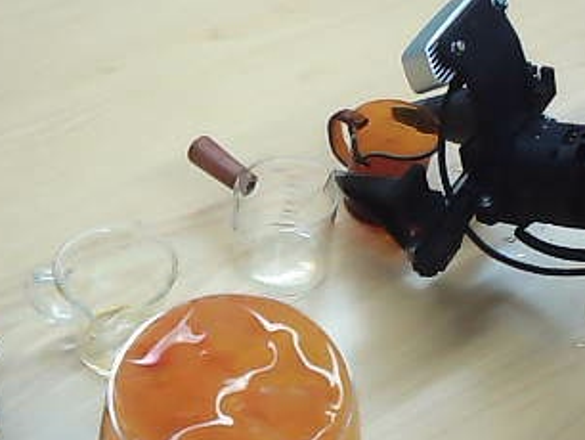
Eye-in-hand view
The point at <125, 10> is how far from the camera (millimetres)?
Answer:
711 millimetres
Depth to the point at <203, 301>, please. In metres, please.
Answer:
0.24 metres
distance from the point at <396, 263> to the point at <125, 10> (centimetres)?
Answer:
33 centimetres
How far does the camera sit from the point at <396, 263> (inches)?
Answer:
21 inches
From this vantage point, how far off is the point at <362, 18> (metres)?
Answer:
0.73 metres
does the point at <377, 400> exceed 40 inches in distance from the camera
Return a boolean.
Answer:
False
